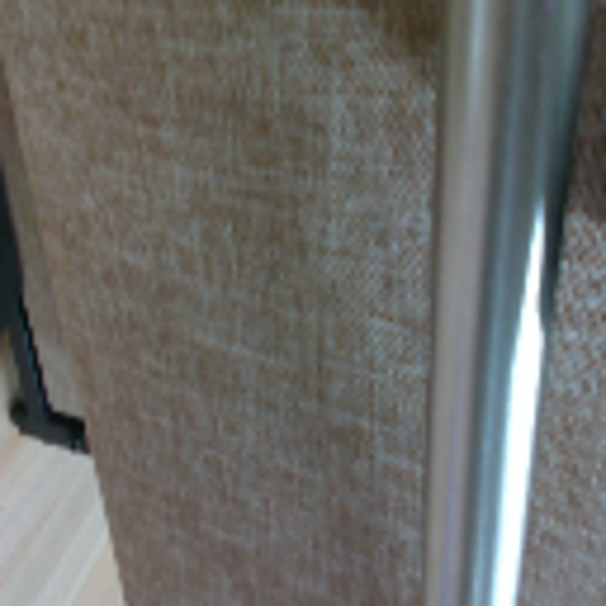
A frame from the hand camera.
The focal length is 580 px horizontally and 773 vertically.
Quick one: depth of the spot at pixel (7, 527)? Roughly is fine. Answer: 39 cm
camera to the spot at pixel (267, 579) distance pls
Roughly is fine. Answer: 13 cm
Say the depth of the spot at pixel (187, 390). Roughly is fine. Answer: 12 cm
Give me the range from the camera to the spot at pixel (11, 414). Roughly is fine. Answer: 39 cm
